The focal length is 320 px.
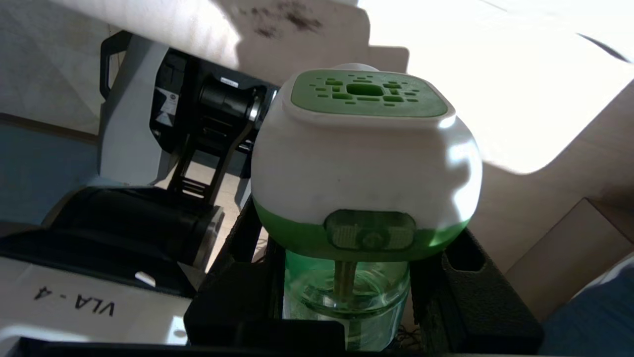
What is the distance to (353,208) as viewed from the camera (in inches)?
2.64

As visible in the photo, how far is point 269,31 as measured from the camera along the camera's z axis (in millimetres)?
219

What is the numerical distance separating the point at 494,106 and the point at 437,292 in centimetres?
20.2

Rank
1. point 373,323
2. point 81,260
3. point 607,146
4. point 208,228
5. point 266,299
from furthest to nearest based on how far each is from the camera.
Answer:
point 607,146
point 208,228
point 81,260
point 373,323
point 266,299

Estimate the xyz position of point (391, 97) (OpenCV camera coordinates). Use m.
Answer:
(0.018, -0.020, 0.079)

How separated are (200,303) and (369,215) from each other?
1.62 inches

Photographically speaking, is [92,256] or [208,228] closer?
[92,256]

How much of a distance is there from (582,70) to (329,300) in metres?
0.240

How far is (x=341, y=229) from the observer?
6.6 cm

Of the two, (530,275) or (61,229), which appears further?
(530,275)

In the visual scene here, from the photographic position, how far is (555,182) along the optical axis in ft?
4.068

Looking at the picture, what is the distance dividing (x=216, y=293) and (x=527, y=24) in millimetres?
239

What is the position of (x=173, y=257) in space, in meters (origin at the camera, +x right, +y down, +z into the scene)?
(-0.173, 0.095, 0.381)

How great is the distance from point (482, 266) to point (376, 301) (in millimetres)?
31

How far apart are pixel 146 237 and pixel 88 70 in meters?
0.964

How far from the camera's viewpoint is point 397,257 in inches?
2.87

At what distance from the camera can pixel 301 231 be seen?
7.0 cm

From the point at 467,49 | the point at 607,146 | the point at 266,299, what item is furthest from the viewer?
the point at 607,146

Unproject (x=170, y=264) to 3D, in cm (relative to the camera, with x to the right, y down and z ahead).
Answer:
(-16.0, 9.5, 34.7)

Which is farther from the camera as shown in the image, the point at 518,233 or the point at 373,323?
the point at 518,233

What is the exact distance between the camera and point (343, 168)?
0.216ft

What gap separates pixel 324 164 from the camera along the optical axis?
0.066 metres

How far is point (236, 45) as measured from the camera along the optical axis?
0.740 feet
